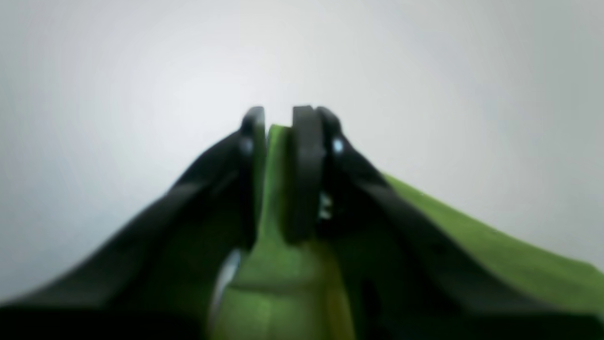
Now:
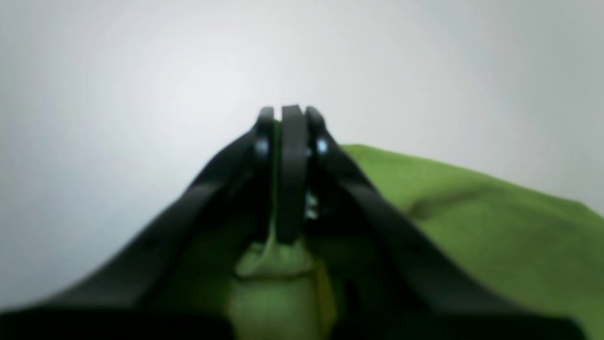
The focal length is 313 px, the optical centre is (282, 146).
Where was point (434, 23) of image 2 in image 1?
[457, 62]
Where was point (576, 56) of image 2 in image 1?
[598, 100]
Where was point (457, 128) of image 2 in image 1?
[479, 173]
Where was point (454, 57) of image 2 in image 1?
[476, 98]
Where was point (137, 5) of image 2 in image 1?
[152, 32]
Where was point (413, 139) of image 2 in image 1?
[434, 183]
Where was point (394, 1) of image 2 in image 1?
[417, 37]
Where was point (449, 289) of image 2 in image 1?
on the gripper
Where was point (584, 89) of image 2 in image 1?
out of view
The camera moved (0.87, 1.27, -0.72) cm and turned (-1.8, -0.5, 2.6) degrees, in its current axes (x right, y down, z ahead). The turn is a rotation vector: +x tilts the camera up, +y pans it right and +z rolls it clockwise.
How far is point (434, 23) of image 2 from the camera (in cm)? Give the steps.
In image 1: (457, 62)
Lens distortion: small
Without the rotation = (457, 62) rotated by (1.8, 0.5, -2.6) degrees = (458, 43)
Disparity in x = 458 - 434 = 24 px
Pixels from centre = 458 - 282 = 176 px
Depth = (focal length × move right - pixels from centre × move ahead) / disparity = (313 × 0.87 - 176 × (-0.72)) / 24 = (272.31 - (-126.72)) / 24 = 399.03 / 24 = 16.6 cm
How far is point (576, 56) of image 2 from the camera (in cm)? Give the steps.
In image 1: (598, 100)
Lens distortion: too large to triangulate
Depth by eye ≈ 18.1 cm
